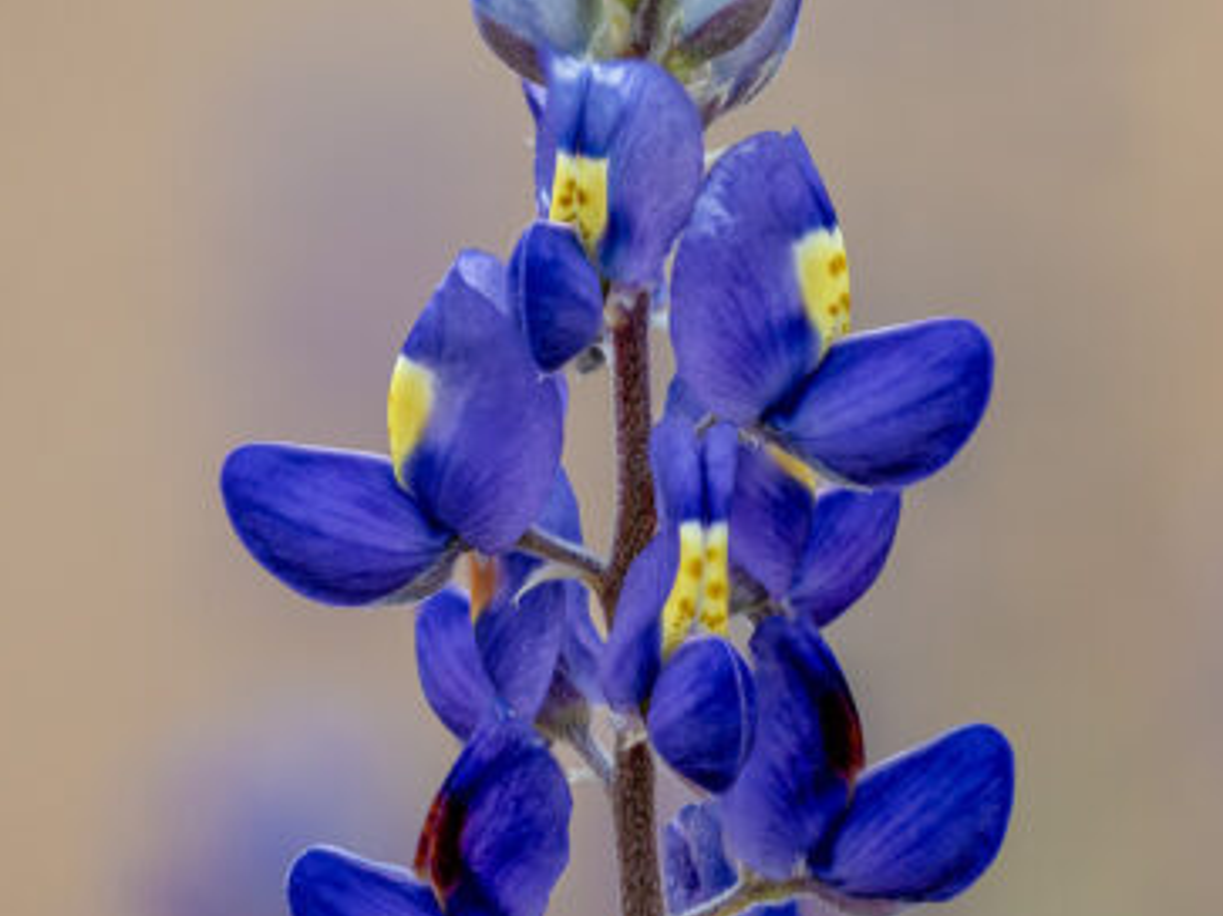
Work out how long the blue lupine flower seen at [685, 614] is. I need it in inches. 0.5 inches
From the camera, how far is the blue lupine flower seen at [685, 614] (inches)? 4.9 inches
